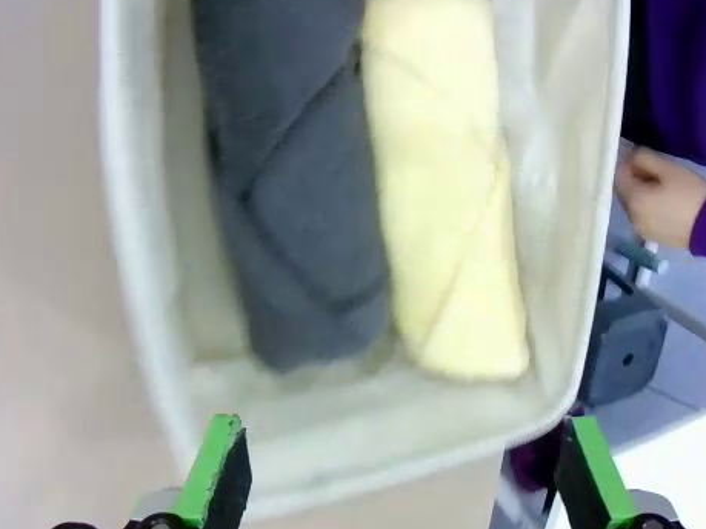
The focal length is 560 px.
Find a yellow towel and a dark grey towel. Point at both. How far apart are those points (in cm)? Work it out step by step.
Yellow towel: pixel (428, 62), depth ≈ 25.1 cm
Dark grey towel: pixel (277, 3), depth ≈ 20.7 cm
Difference across the image ≈ 6.5 cm
Depth difference = 25.1 − 20.7 = 4.4 cm
Distance = √(difference across the image² + depth difference²) = √(6.5² + 4.4²) = 7.8 cm
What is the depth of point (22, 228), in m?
0.26
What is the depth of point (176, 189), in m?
0.29
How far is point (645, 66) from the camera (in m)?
0.47
